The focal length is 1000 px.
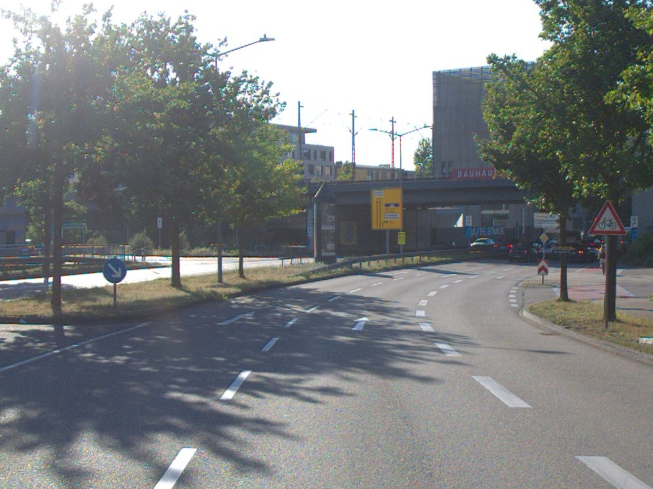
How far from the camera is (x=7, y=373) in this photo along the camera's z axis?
514 inches

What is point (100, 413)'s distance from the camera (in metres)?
10.0

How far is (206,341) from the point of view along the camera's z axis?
18.6 meters

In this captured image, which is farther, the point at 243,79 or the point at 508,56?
the point at 243,79

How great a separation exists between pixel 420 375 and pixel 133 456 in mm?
7002

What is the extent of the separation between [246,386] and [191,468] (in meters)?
4.92

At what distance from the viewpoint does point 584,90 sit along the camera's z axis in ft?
75.4

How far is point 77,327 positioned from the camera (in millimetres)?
21500

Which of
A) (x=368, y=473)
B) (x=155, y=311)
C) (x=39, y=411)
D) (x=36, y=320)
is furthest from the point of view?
(x=155, y=311)

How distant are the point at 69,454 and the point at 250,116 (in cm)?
3147

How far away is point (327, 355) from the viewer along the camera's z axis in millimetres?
16556

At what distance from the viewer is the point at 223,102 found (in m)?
36.0

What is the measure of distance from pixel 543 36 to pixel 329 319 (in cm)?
849

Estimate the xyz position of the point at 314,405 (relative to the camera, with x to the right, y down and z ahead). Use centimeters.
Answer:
(-14, 168, 1091)

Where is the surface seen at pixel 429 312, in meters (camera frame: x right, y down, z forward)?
(3.08, 1.95, 30.04)

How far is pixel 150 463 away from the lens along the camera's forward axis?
24.9 feet

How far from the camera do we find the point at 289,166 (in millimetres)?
50095

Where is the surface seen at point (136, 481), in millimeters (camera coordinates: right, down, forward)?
(-1331, 1582, 7000)

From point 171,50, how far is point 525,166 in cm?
1337

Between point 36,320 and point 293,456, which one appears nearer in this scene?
point 293,456

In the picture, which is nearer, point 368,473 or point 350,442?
point 368,473

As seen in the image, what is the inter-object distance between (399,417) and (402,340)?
10170 millimetres

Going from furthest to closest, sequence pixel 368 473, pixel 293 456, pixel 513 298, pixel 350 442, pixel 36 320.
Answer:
1. pixel 513 298
2. pixel 36 320
3. pixel 350 442
4. pixel 293 456
5. pixel 368 473
